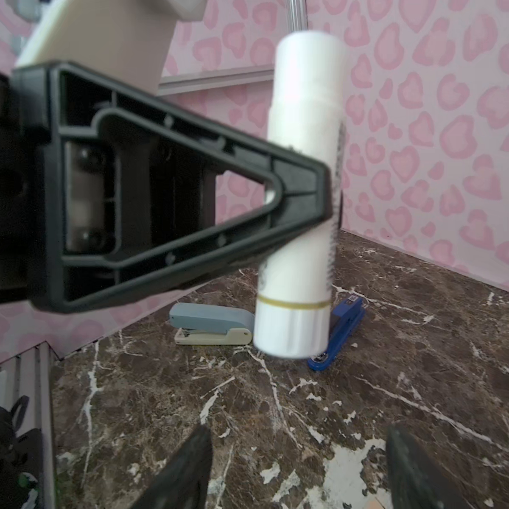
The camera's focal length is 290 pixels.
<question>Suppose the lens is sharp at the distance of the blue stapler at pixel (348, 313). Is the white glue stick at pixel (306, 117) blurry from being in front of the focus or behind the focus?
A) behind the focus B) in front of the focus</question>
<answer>B)</answer>
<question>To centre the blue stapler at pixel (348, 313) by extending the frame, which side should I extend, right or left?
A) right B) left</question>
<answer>A)</answer>
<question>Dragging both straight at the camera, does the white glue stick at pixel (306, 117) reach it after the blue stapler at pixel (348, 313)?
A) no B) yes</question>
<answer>A)</answer>
